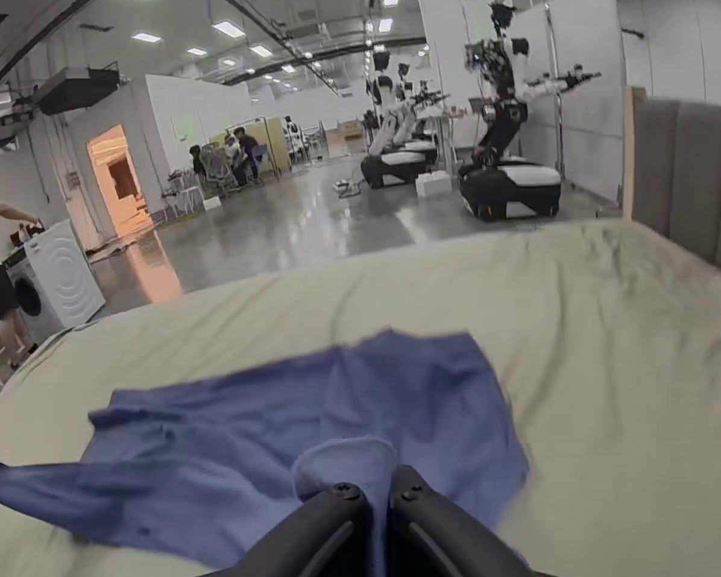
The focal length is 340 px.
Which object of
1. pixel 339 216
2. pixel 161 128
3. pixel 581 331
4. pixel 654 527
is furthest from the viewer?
pixel 161 128

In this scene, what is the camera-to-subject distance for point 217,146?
5.953 meters

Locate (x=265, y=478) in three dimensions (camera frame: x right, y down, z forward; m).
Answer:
(-0.104, 0.198, 0.318)

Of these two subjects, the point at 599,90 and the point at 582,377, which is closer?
the point at 582,377

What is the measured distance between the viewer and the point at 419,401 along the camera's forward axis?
37.2 cm

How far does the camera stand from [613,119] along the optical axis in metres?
1.799

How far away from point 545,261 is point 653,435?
0.439 metres

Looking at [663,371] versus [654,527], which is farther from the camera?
[663,371]

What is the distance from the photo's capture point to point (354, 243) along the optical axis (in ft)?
7.719

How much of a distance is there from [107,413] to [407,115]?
147.16 inches

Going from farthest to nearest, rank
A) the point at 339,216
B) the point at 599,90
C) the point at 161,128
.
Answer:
the point at 161,128, the point at 339,216, the point at 599,90

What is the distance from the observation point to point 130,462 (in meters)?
0.353

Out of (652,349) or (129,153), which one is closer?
(652,349)

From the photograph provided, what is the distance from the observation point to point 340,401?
15.81 inches

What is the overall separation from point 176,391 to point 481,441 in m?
0.455

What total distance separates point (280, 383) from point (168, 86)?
8.094m

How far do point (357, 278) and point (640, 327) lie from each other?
0.531 m

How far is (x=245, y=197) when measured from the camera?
555.0 centimetres

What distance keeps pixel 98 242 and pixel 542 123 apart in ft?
27.162

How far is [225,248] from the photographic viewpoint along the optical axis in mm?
3050

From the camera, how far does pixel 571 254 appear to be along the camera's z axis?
633 millimetres

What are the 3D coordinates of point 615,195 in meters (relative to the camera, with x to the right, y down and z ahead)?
(1.846, -0.742, 2.012)

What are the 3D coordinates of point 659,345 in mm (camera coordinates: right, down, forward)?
(409, 66, 346)
